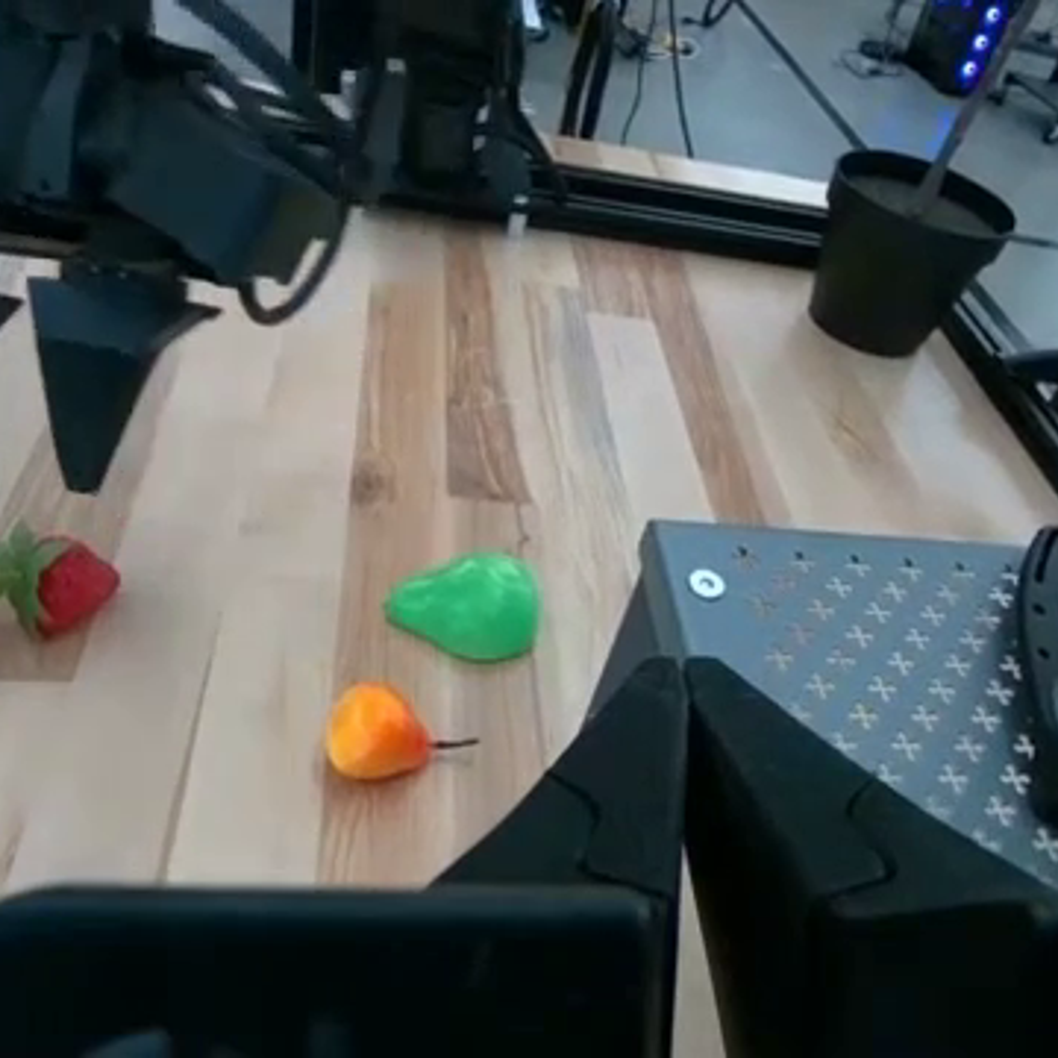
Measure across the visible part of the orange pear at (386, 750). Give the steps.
True span ≈ 2.6 cm
Endpoints: (367, 780), (412, 712)
Span in pixels = √((412 − 367)² + (780 − 712)²) = 82 px
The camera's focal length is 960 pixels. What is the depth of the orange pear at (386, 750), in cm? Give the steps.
Depth = focal length × true span / span in pixels = 960 × 2.6 / 82 = 30.4 cm
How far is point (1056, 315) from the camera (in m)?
2.917
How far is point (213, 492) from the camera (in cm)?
41.0
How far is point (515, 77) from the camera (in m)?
0.620
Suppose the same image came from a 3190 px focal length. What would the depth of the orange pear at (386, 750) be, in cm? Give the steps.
Depth = focal length × true span / span in pixels = 3190 × 2.6 / 82 = 101.1 cm
